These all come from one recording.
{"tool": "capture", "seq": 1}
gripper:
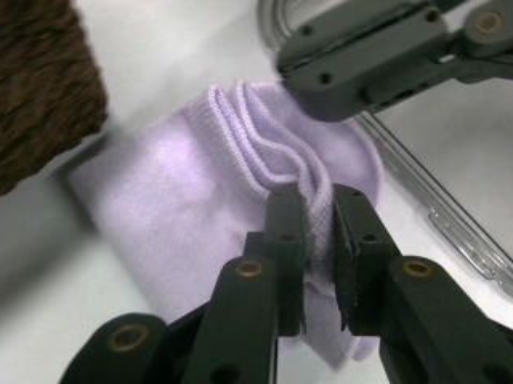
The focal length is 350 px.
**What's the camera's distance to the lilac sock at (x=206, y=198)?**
10.0 centimeters

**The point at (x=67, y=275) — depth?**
11.6 centimeters

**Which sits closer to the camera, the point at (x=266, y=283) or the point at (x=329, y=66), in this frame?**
the point at (x=266, y=283)

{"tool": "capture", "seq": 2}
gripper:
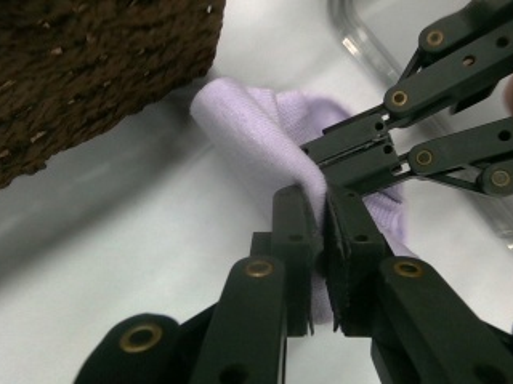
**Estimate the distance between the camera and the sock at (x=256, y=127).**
9.7 centimeters

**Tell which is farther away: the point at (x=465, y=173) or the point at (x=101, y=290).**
the point at (x=101, y=290)

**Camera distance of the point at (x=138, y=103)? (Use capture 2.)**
14.0 centimeters

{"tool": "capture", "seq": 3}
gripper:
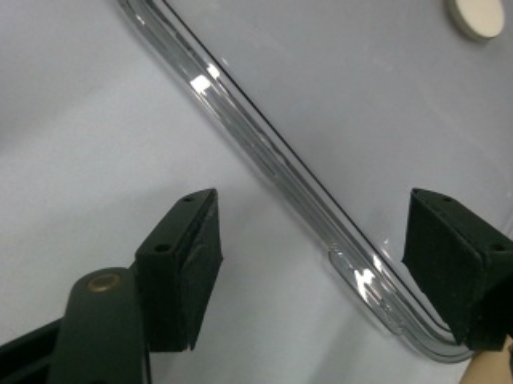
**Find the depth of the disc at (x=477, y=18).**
16.7 centimeters

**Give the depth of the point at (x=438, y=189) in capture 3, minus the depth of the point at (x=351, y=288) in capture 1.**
7.5 centimeters

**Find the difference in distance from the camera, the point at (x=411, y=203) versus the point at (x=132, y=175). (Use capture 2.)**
2.6 centimeters

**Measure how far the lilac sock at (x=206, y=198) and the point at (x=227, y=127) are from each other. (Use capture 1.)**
2.1 centimeters

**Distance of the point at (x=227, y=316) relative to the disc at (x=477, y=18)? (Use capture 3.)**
18.4 centimeters

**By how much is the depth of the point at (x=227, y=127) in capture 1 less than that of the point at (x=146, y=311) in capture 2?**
3.5 centimeters

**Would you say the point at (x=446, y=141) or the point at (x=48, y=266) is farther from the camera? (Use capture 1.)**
the point at (x=446, y=141)

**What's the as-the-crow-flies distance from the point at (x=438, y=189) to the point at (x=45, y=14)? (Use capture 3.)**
15.5 centimeters

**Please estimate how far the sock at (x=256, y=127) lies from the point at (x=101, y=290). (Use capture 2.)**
8.5 centimeters

